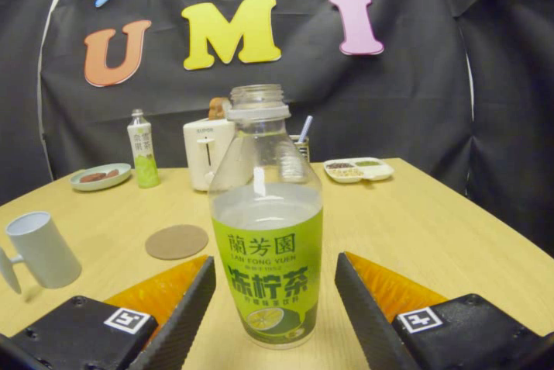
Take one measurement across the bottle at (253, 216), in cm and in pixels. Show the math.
Actual span ≈ 5.8 cm
Opposite edges: (211, 216), (321, 216)
Apparent span = 321 - 211 = 110 px
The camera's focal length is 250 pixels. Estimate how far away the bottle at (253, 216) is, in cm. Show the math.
Distance = focal length * actual span / apparent span = 250 * 5.8 / 110 = 13.2 cm
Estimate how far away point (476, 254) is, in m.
0.221
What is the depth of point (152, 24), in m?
0.703
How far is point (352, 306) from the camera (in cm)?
10.1
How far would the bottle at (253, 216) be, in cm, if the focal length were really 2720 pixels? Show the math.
Distance = focal length * actual span / apparent span = 2720 * 5.8 / 110 = 143.4 cm
